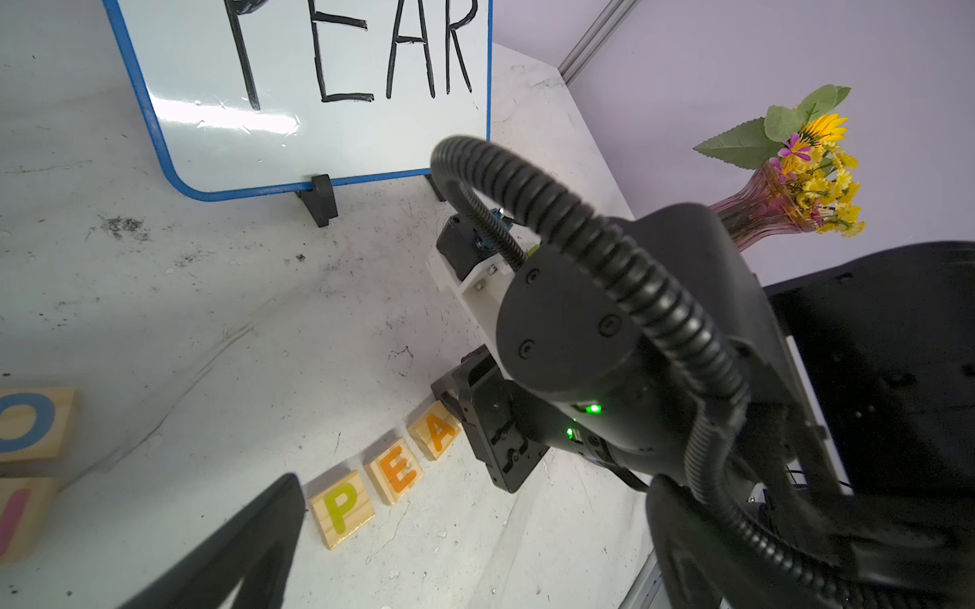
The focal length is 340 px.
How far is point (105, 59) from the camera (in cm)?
24.3
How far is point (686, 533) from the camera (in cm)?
7.9
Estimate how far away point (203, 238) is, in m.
0.236
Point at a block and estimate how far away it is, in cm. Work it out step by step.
Pixel: (343, 506)
Endpoints: (328, 488), (356, 530)
Apparent size = sqrt((356 - 328)^2 + (530 - 488)^2) = 50 px
True size: about 2.9 cm
Depth = focal length * true size / apparent size = 340 * 2.9 / 50 = 19.7 cm
